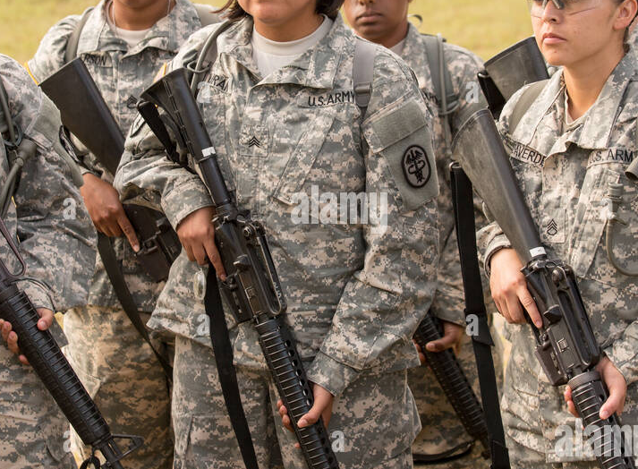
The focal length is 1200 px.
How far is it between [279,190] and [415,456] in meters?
1.69

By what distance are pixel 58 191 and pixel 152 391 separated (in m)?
0.97

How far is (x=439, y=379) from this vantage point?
4.83 meters

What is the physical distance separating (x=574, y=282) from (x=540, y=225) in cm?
24

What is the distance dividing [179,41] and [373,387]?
1.79 metres

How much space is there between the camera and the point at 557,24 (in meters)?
3.41

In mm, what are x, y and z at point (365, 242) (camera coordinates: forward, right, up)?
(3865, 149, -25)

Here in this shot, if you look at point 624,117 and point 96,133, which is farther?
point 96,133

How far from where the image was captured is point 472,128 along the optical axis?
3.52 meters

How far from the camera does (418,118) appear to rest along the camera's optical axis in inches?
149

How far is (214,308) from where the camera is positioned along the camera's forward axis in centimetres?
384

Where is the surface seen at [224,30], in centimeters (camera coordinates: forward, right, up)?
(407, -32, 69)

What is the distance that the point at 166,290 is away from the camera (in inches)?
159

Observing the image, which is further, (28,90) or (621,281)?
(28,90)

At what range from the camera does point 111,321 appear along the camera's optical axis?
476cm

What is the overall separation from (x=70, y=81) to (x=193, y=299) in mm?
1106

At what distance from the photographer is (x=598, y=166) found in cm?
338

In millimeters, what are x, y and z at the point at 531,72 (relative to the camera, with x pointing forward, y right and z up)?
(4453, 785, 597)

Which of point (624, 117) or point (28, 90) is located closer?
point (624, 117)

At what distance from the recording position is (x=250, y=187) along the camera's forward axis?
3866 millimetres

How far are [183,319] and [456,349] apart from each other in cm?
143
